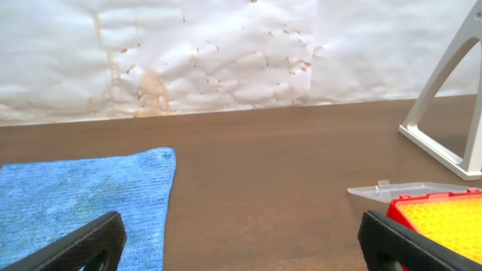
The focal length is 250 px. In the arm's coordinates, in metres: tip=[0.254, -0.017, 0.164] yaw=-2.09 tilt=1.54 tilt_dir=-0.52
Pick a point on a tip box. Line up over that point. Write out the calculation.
Tip box: pixel (441, 218)
Going straight down, the gripper lands: below the picture
Error right in the picture ≈ 0.195 m
Error up in the picture ≈ 0.118 m
Picture right, in the arm's axes = (cos(yaw), sin(yaw)) = (cos(-2.09), sin(-2.09)) = (-0.496, -0.868)
Picture up, in the arm's axes = (-sin(yaw), cos(yaw)) = (0.868, -0.496)
Move = error right * picture right + error up * picture up = 0.195 * (-0.496, -0.868) + 0.118 * (0.868, -0.496) = (0.006, -0.228) m
Target = tip + move = (0.254, -0.017) + (0.006, -0.228) = (0.260, -0.245) m
Length of the move = sqrt(0.006^2 + (-0.228)^2) = 0.228 m
Lined up already (within 0.02 m)? 0.228 >= 0.02, so no
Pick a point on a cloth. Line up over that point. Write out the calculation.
Cloth: pixel (79, 199)
Going straight down, the gripper lands: below the picture
Error right in the picture ≈ -0.241 m
Error up in the picture ≈ 0.179 m
Picture right, in the arm's axes = (cos(yaw), sin(yaw)) = (cos(-2.09), sin(-2.09)) = (-0.496, -0.868)
Picture up, in the arm's axes = (-sin(yaw), cos(yaw)) = (0.868, -0.496)
Move = error right * picture right + error up * picture up = -0.241 * (-0.496, -0.868) + 0.179 * (0.868, -0.496) = (0.275, 0.120) m
Target = tip + move = (0.254, -0.017) + (0.275, 0.120) = (0.529, 0.103) m
Length of the move = sqrt(0.275^2 + 0.120^2) = 0.300 m
Lined up already (within 0.02 m)? 0.300 >= 0.02, so no
